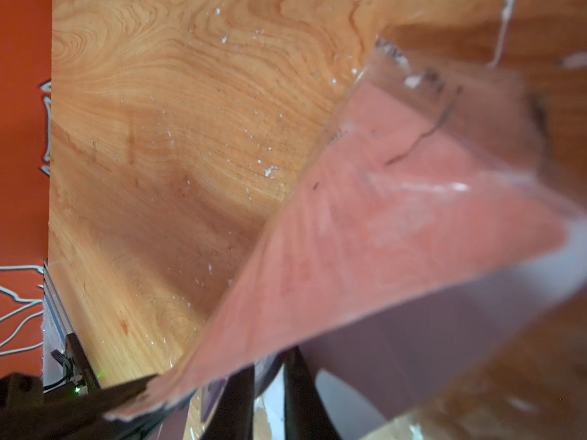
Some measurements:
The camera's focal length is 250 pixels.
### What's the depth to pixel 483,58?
It's about 79 mm away.

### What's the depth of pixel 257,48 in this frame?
Around 125 mm.

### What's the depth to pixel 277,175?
About 123 mm.

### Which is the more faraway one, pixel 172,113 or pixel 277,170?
Pixel 172,113.

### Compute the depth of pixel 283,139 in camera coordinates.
Roughly 120 mm.

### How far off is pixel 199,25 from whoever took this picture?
Close to 150 mm.

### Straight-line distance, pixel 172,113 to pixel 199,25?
Roughly 56 mm in a straight line.

